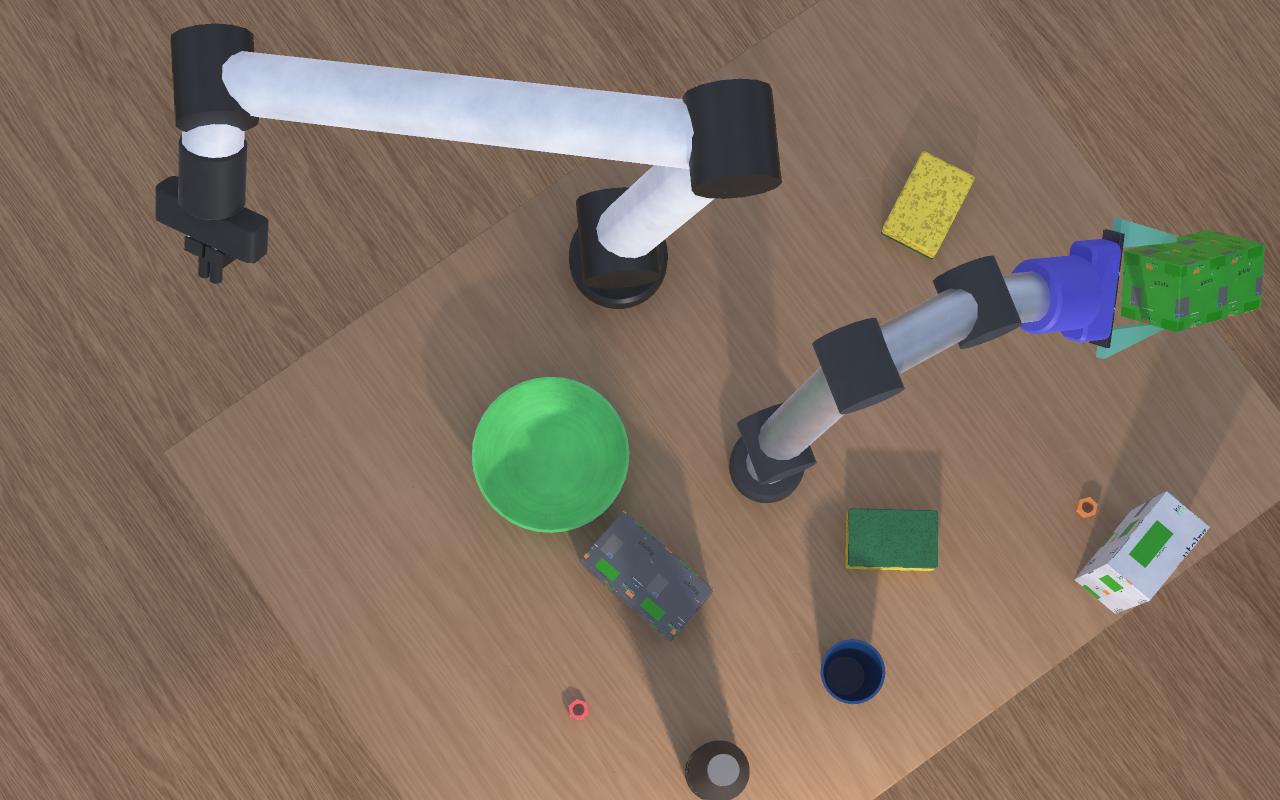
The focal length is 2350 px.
The estimated depth of the sponge seen at (927, 205) from the camera is 8.3 ft.
The bottle seen at (717, 771) and the cup seen at (852, 671) sit about 1.0 ft from each other.
In this image, the depth of the cup seen at (852, 671) is roughly 8.1 ft.
Between point (1070, 638) and point (232, 269), the object deeper in the scene is point (232, 269).
In camera coordinates, the box seen at (1192, 280) has a depth of 7.3 ft.
